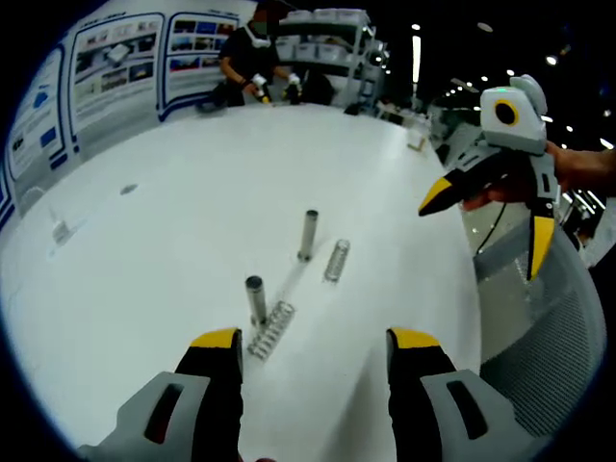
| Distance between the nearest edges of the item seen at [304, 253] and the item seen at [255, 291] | 7.4 centimetres |
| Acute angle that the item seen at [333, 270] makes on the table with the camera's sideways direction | 69° |
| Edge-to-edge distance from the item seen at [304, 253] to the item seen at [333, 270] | 1.9 centimetres |
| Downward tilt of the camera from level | 41° |
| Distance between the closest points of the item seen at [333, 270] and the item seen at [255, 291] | 7.2 centimetres |
